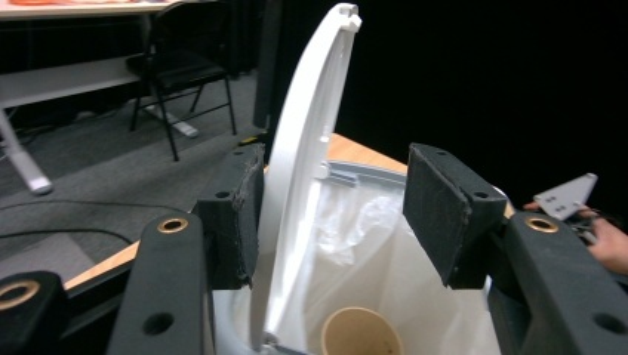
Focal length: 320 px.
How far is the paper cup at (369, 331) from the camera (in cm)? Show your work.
Real span ≈ 6.7 cm
Endpoints: (322, 331), (396, 331)
Span in pixels = 396 - 322 = 74 px
Distance from the camera = focal length · real span / span in pixels = 320 · 6.7 / 74 = 29.0 cm
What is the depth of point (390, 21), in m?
1.119
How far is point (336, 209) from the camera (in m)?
0.270
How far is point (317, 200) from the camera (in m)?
0.266
